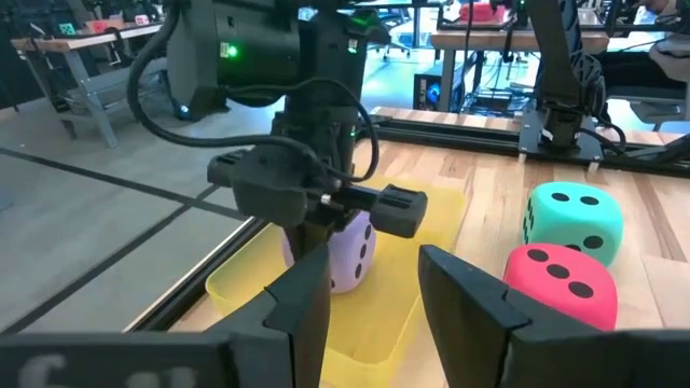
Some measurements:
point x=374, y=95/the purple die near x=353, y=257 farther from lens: point x=374, y=95
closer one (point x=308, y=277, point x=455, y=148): point x=308, y=277
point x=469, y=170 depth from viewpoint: 23 inches
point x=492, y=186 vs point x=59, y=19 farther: point x=59, y=19
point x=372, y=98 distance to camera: 138 inches
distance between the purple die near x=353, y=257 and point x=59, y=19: 150 inches
